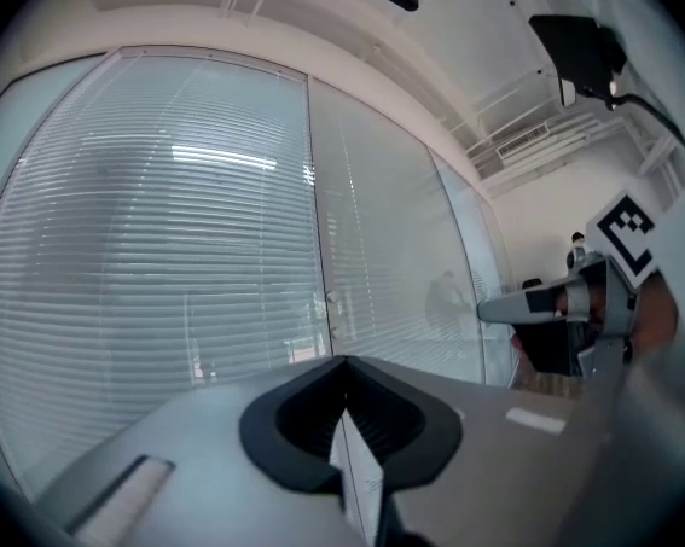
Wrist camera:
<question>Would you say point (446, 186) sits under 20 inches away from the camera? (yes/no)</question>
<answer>no</answer>
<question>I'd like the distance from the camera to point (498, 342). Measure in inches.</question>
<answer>40 inches</answer>
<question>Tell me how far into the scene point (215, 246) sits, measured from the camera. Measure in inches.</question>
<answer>12 inches</answer>
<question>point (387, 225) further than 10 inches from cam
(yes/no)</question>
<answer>yes</answer>
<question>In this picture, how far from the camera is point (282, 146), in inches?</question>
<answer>18 inches</answer>
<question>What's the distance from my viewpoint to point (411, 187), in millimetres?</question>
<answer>760 millimetres</answer>
